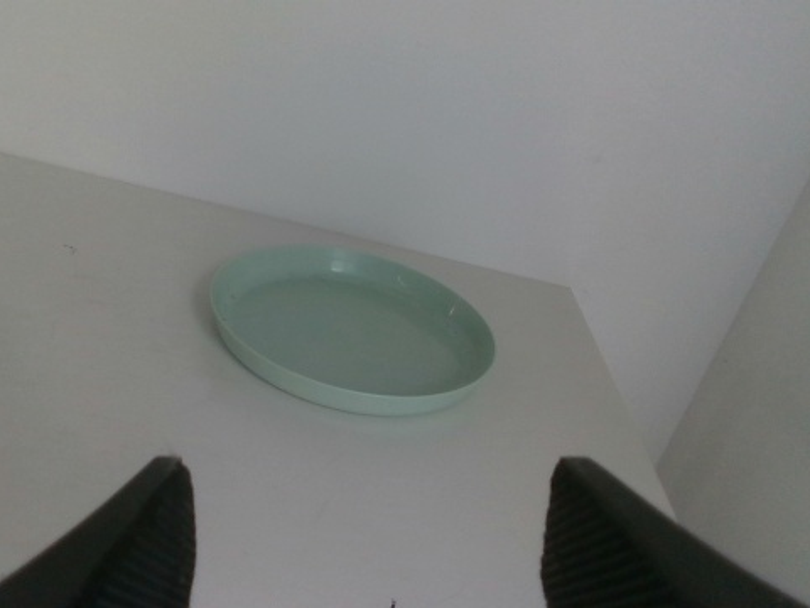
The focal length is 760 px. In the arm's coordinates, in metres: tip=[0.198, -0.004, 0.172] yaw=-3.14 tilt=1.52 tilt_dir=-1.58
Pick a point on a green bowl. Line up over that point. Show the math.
Green bowl: at (353, 326)
Where the gripper would land: below the image
Gap right in the image ~ 0.029 m
Gap up in the image ~ 0.370 m
Image right, in the arm's axes = (cos(yaw), sin(yaw)) = (cos(-3.14), sin(-3.14)) = (-1.000, -0.002)
Image up, in the arm's axes = (-sin(yaw), cos(yaw)) = (0.002, -1.000)
Move = gap right * image right + gap up * image up = 0.029 * (-1.000, -0.002) + 0.370 * (0.002, -1.000) = (-0.028, -0.370) m
Target = tip + move = (0.198, -0.004) + (-0.028, -0.370) = (0.170, -0.374) m
Distance to move = sqrt((-0.028)**2 + (-0.370)**2) = 0.371 m
Lined up before the move (within 0.02 m)? 0.371 >= 0.02, so no
